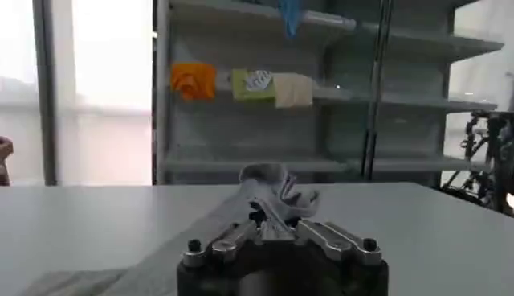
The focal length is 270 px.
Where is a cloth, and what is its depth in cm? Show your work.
Pixel: (193, 76)
Endpoints: (171, 82), (214, 82)
Apparent span = 214 - 171 = 43 px
Actual span ~ 17.8 cm
Distance = focal length * actual span / apparent span = 270 * 17.8 / 43 = 111.8 cm
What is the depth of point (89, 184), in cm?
165.0
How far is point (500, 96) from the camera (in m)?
2.03
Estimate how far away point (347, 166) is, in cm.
134.3
